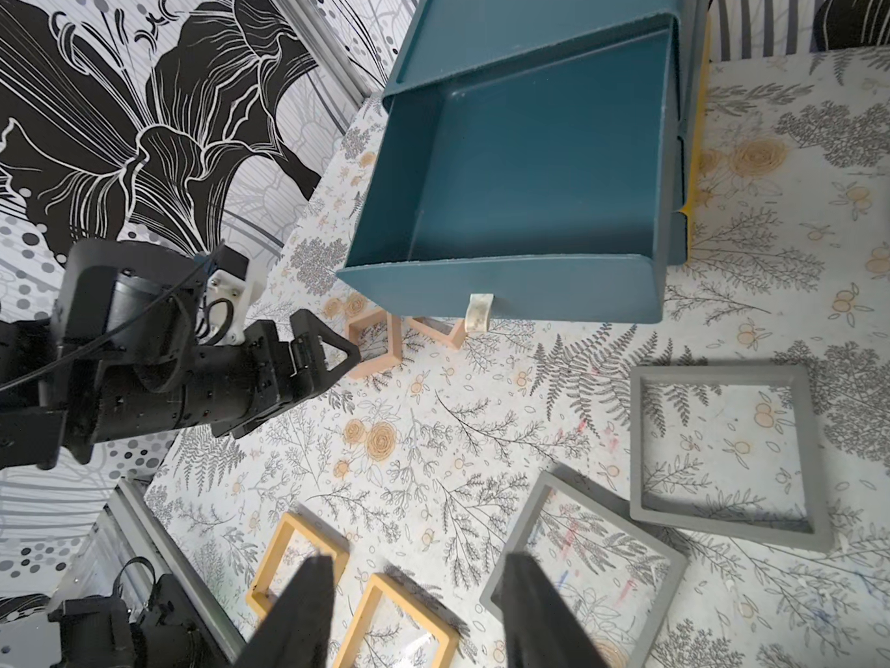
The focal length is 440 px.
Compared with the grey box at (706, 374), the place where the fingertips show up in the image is lower.
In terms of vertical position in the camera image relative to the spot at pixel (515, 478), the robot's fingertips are further down.
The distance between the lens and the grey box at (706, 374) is 32.7 cm.
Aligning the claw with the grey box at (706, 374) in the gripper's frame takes 21.5 cm to the right and 8.6 cm down.
